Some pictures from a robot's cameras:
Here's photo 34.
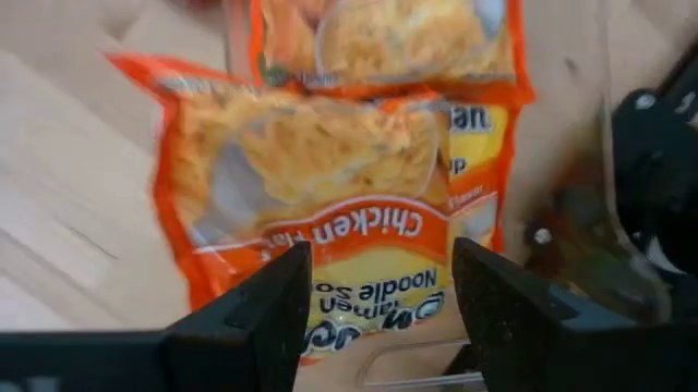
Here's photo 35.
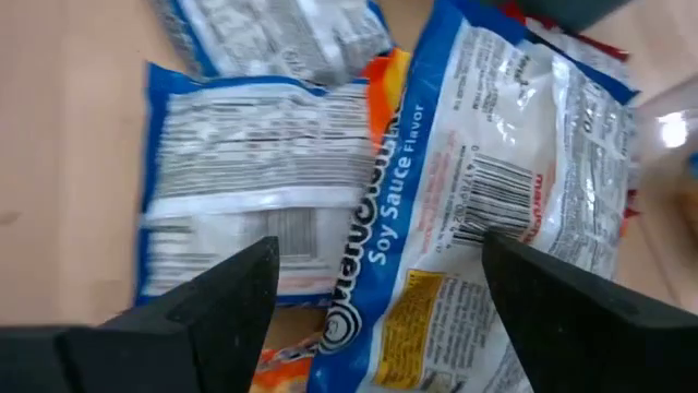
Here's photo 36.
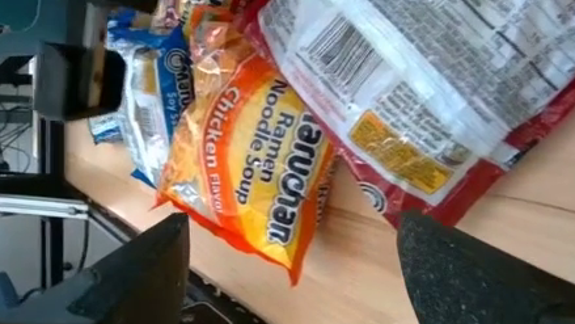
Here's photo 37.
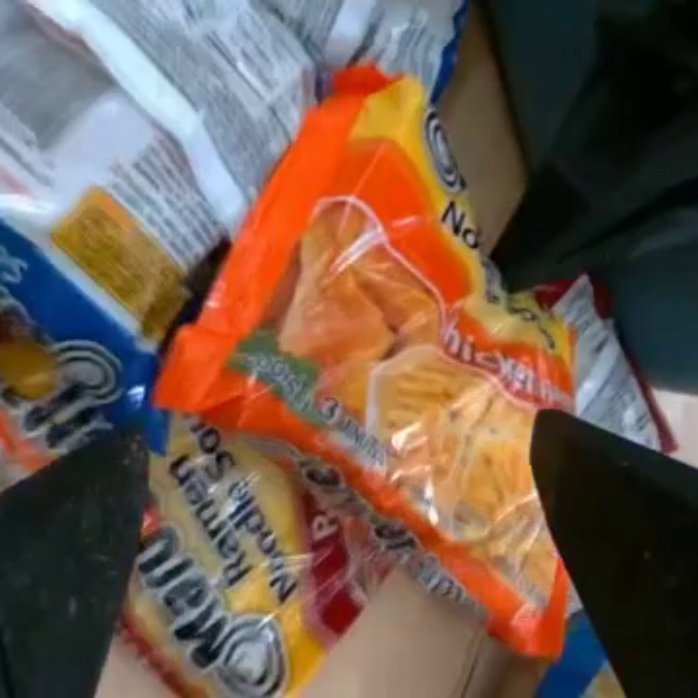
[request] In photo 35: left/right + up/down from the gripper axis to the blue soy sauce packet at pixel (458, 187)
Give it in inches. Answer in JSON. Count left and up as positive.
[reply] {"left_in": -1.0, "up_in": 0.8}
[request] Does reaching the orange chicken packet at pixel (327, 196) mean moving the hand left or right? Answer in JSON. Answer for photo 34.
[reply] {"value": "left"}
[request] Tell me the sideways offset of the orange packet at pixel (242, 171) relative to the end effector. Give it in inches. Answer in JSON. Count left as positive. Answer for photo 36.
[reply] {"left_in": 0.7}
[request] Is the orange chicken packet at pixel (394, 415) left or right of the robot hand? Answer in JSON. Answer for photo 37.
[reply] {"value": "right"}
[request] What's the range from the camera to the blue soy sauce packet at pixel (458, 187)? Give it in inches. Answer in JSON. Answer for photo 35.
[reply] {"value_in": 4.4}
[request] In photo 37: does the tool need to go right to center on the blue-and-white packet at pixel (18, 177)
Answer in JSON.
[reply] {"value": false}
